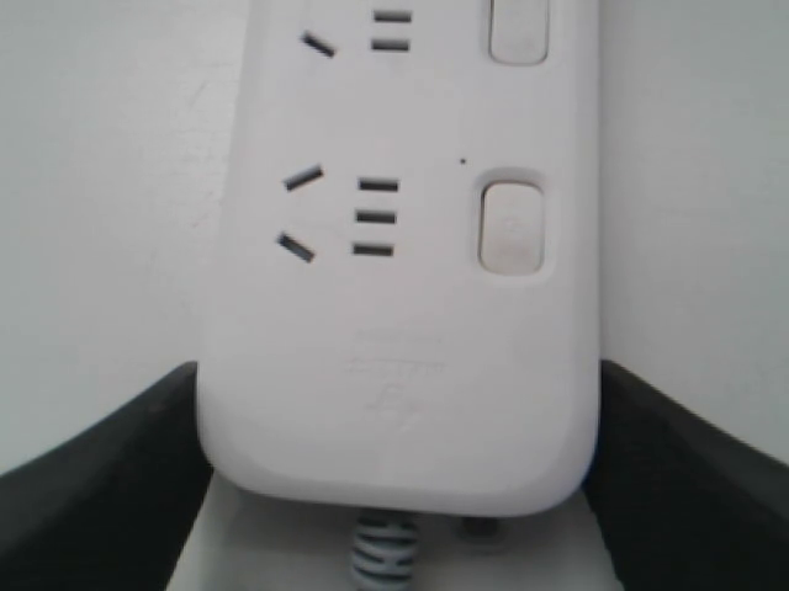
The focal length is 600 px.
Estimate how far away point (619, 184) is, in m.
0.144
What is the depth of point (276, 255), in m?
0.108
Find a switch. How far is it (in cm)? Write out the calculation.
Position in the image: (513, 208)
Edge pixels: (510, 275), (515, 184)
Apparent size = sqrt((515 - 510)^2 + (275 - 184)^2) = 91 px
Real size ≈ 1.7 cm
Depth = focal length * real size / apparent size = 600 * 1.7 / 91 = 11.2 cm
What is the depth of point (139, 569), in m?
0.092
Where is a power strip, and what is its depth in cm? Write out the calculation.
Position in the image: (401, 360)
Edge pixels: (217, 257), (597, 257)
Apparent size = 597 - 217 = 380 px
Real size ≈ 7.0 cm
Depth = focal length * real size / apparent size = 600 * 7.0 / 380 = 11.1 cm
